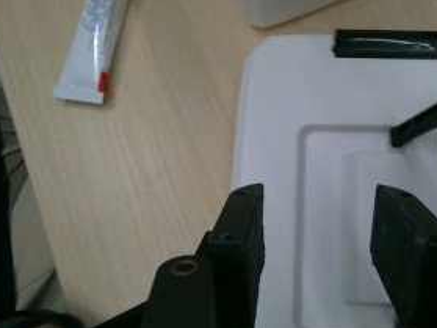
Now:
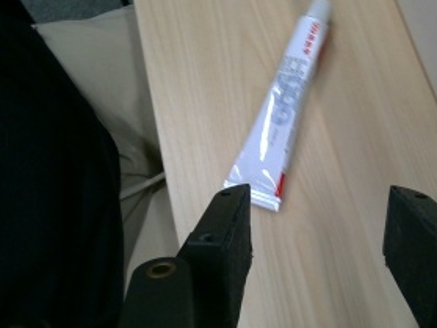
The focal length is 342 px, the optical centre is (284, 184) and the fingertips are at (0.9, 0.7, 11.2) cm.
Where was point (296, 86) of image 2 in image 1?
out of view
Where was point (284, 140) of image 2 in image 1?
[100, 44]
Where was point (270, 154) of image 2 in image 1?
[89, 57]
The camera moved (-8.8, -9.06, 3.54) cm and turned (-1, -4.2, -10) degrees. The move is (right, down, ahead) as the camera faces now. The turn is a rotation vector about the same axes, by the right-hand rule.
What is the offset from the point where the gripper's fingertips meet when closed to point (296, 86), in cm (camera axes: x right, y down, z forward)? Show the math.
Match in image 1: out of view, so can't triangulate
Estimated depth ≈ 20.0 cm
Right of the camera = (x − centre x) × depth / focal length = (296 − 284) × 20.0 / 342 = 0.7 cm
Down from the camera = (y − centre y) × depth / focal length = (86 − 184) × 20.0 / 342 = -5.7 cm
Offset = (right, down, depth) − fingertips = (0.7, -5.7, 20.0) − (0.9, 0.7, 11.2) = (-0.2, -6.4, 8.8) cm
Between the fingers? no
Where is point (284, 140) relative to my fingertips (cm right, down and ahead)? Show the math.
Match in image 1: (100, 44)
Lens distortion: small
With the camera's turn undone = (100, 44) rotated by (1, 4.2, 10) degrees = (156, 15)
Shift in x = 156 − 284 = -128 px
Pixels from centre = 156 − 284 = -128 px
Depth = (focal length × move right − pixels from centre × move ahead) / shift = (342 × (-8.8) − (-128) × 3.54) / (-128) = (-3009.6 − (-453.12)) / (-128) = -2556.48 / (-128) = 20.0 cm
Right of the camera = (x − centre x) × depth / focal length = (284 − 284) × 20.0 / 342 = 0.0 cm
Down from the camera = (y − centre y) × depth / focal length = (140 − 184) × 20.0 / 342 = -2.6 cm
Offset = (right, down, depth) − fingertips = (0.0, -2.6, 20.0) − (0.9, 0.7, 11.2) = (-0.9, -3.3, 8.8) cm
Between the fingers? no
